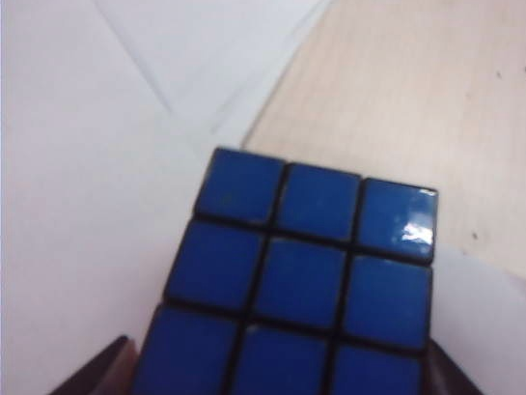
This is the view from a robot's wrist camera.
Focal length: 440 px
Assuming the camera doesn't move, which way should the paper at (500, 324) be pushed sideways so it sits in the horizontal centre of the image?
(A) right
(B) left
B
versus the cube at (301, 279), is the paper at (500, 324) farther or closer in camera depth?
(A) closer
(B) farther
B
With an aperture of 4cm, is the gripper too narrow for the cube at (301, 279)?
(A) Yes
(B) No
B
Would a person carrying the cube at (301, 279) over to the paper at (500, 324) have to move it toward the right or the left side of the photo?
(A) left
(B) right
B
